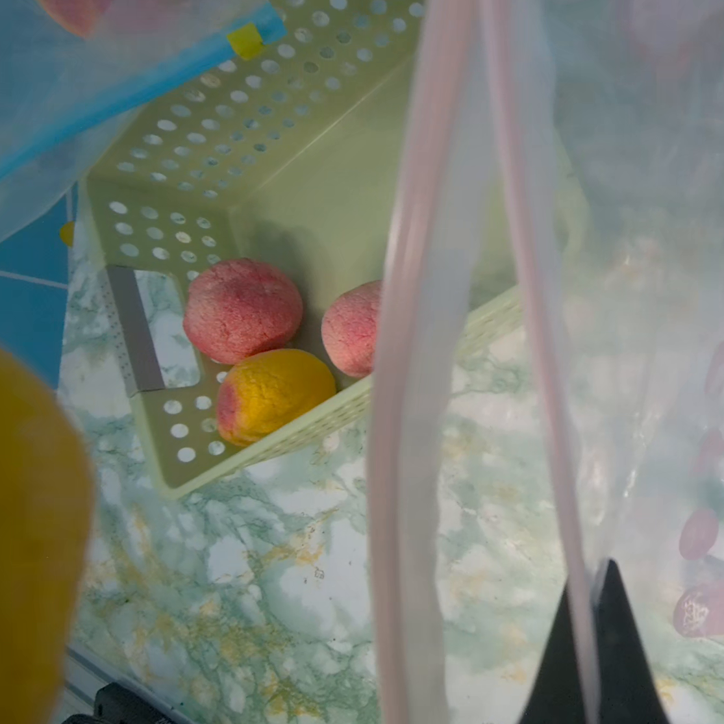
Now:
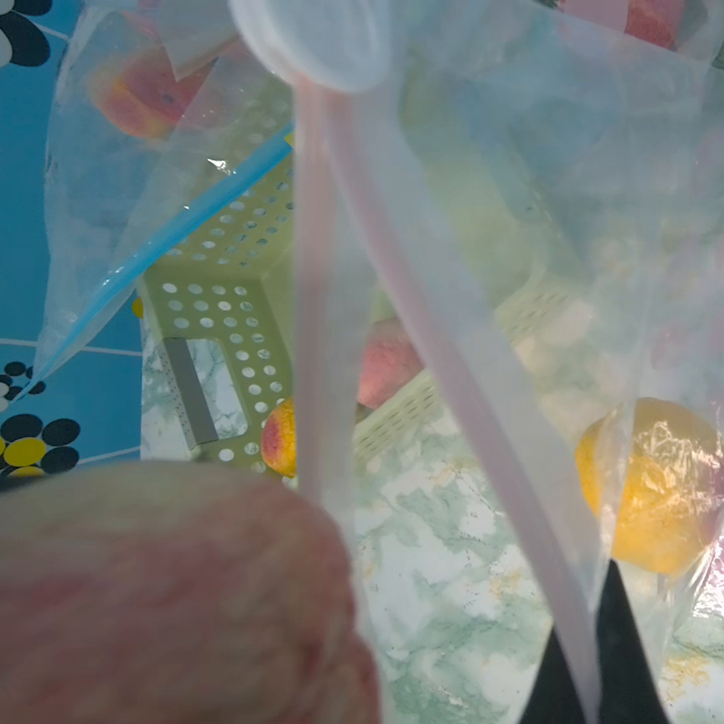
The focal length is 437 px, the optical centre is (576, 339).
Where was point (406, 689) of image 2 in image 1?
[345, 683]
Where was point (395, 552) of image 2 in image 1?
[347, 539]
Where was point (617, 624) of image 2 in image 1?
on the gripper
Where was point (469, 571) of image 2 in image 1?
[430, 566]
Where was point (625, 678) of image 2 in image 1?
on the gripper
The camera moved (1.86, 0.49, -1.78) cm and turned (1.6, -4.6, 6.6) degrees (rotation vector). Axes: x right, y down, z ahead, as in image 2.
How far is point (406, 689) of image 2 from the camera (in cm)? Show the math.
Match in image 1: (345, 683)
Lens distortion: small, but non-square pixels can throw off triangulation
Depth by eye: about 32.9 cm
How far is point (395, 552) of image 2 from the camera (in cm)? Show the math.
Match in image 1: (347, 539)
Lens distortion: small, but non-square pixels can throw off triangulation
Depth by eye: about 33.4 cm
